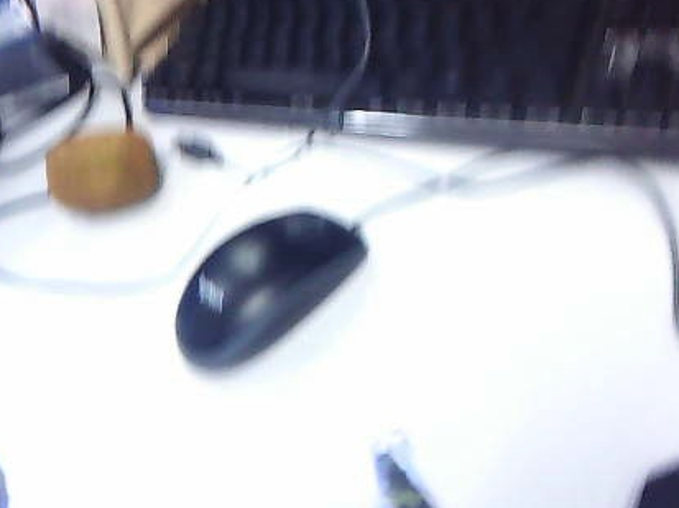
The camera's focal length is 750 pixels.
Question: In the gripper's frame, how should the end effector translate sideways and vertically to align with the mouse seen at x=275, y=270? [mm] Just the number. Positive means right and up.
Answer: (+13, -147)

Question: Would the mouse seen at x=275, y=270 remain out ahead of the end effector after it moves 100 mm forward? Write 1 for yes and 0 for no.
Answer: 1

